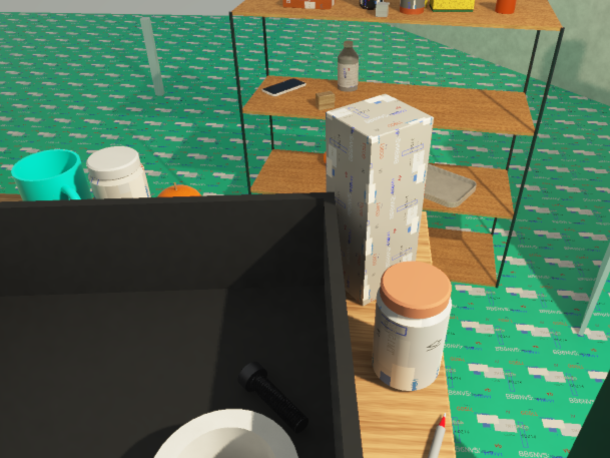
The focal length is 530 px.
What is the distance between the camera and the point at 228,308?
0.574m

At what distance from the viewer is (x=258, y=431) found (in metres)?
0.401

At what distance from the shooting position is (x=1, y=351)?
1.759 ft

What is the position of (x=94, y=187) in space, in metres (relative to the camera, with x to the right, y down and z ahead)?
(-0.242, -0.048, 0.621)

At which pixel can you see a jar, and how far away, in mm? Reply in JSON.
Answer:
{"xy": [411, 325], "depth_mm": 429}

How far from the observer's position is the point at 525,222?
2136mm

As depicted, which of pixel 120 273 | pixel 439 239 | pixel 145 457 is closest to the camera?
pixel 145 457

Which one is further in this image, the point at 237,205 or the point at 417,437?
the point at 237,205

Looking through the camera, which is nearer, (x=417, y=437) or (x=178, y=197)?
(x=417, y=437)

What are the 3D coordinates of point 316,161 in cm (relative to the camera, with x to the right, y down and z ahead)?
(4.2, -25.0, 197.4)

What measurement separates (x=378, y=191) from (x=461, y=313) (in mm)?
1369

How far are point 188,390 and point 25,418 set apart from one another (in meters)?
0.140

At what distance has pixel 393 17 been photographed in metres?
1.408

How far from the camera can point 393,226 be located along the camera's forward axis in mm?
533

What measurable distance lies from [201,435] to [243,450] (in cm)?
4.1

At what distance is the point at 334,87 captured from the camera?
1.785 m

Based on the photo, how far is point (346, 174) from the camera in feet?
1.666

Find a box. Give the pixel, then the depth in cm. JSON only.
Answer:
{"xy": [377, 186], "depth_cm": 48.8}

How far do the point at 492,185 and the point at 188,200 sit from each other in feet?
4.901
